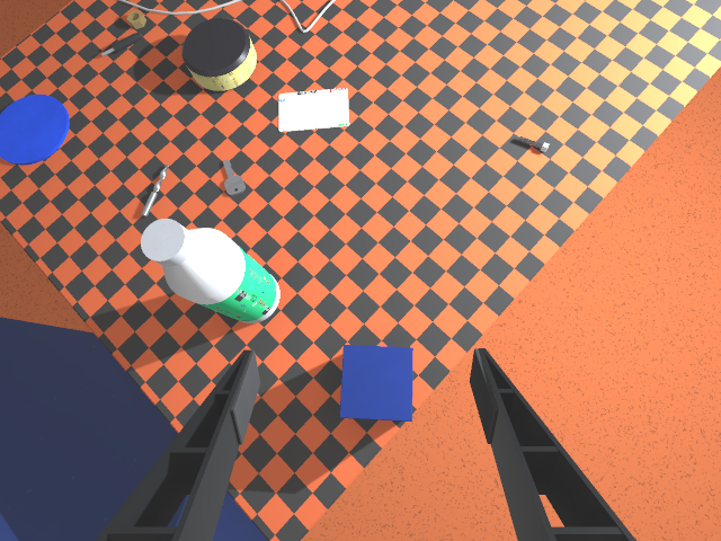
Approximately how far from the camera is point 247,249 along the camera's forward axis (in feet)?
1.571

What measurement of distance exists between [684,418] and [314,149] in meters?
1.085

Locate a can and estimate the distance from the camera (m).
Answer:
(220, 54), 0.508 m

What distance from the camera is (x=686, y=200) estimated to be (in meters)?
1.145

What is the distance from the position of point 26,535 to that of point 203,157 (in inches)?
21.23

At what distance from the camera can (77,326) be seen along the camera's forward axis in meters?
1.182

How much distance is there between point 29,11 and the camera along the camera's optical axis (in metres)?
1.494

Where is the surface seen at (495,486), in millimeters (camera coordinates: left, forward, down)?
(-317, 1003, 509)

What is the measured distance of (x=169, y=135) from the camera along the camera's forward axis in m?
0.525

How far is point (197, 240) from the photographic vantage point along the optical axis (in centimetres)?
30.5

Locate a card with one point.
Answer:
(313, 109)

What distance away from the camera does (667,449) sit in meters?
0.996

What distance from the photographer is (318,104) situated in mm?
520

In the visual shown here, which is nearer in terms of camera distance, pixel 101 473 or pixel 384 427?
pixel 384 427

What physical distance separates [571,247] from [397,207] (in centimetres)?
84.0

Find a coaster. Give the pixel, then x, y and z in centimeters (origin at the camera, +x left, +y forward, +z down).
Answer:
[33, 129], at (41.4, 53.8, -17.9)

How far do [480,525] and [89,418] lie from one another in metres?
0.880

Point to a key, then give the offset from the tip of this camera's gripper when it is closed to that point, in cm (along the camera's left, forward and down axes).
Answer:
[233, 180], offset (15.0, 33.3, -14.2)

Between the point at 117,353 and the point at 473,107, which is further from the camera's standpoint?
the point at 473,107

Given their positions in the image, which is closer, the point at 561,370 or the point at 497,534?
the point at 497,534

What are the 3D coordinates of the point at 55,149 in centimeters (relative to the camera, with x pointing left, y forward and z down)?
(38.0, 53.0, -15.1)

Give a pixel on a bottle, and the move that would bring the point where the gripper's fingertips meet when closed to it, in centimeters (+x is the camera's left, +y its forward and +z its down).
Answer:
[211,271], offset (11.2, 15.0, -3.7)

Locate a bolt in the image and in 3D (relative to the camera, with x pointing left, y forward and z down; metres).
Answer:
(534, 143), at (-0.196, 0.479, -0.143)
